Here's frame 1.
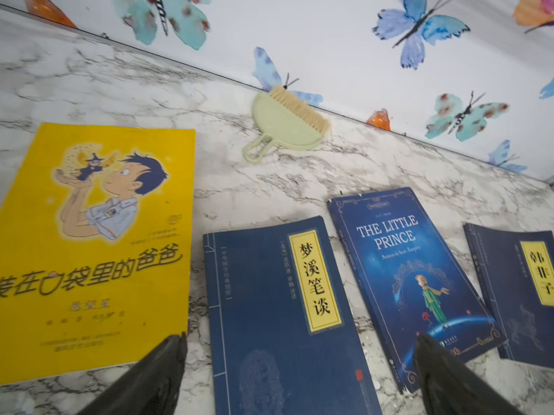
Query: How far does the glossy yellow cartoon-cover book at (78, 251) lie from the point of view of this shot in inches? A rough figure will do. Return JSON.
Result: {"estimate_in": 8}
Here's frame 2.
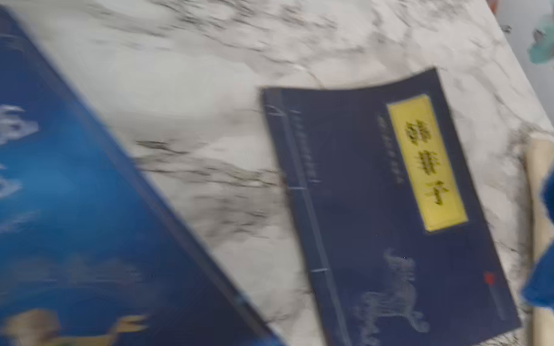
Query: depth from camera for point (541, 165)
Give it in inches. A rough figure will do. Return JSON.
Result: {"estimate_in": 14}
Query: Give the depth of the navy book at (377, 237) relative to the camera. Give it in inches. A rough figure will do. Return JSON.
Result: {"estimate_in": 10}
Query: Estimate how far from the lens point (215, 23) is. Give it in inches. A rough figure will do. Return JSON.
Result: {"estimate_in": 12}
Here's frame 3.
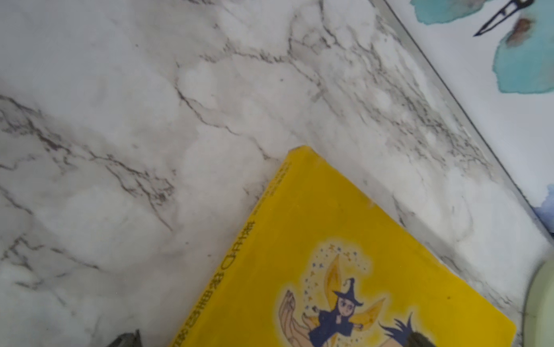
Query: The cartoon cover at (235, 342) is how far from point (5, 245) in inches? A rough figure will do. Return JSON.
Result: {"estimate_in": 3}
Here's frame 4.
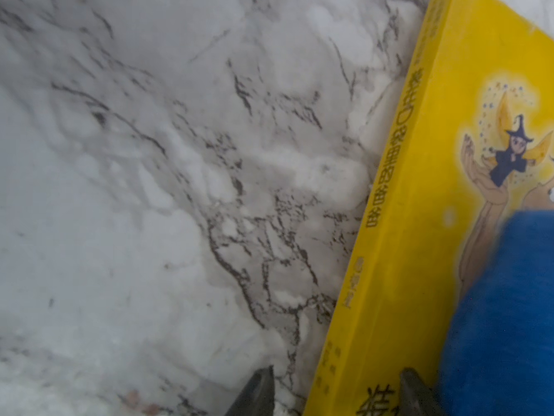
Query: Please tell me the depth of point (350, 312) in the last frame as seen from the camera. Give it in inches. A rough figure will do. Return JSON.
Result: {"estimate_in": 3}
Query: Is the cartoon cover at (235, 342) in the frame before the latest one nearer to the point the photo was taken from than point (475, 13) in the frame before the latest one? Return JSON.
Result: {"estimate": true}
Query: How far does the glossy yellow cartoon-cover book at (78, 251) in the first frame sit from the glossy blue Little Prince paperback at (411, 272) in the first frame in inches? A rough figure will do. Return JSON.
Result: {"estimate_in": 13}
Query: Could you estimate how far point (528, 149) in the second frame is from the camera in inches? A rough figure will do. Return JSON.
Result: {"estimate_in": 15}
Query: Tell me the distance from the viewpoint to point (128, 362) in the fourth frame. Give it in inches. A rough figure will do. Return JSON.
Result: {"estimate_in": 4}
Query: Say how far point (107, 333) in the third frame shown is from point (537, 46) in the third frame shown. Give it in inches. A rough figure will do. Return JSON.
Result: {"estimate_in": 10}
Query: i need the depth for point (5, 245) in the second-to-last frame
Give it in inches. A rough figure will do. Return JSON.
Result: {"estimate_in": 3}
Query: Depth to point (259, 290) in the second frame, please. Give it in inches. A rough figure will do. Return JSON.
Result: {"estimate_in": 9}
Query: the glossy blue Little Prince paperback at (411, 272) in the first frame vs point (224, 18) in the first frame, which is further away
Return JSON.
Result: {"estimate": "point (224, 18) in the first frame"}
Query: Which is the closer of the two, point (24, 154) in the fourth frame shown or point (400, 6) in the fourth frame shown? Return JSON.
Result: {"estimate": "point (24, 154) in the fourth frame shown"}
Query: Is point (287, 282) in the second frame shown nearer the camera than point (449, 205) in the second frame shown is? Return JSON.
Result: {"estimate": true}
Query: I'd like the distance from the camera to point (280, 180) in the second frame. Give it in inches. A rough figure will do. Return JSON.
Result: {"estimate_in": 10}
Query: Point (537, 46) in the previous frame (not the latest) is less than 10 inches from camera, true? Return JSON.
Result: {"estimate": true}
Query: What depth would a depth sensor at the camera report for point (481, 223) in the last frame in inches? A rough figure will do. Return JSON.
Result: {"estimate_in": 4}
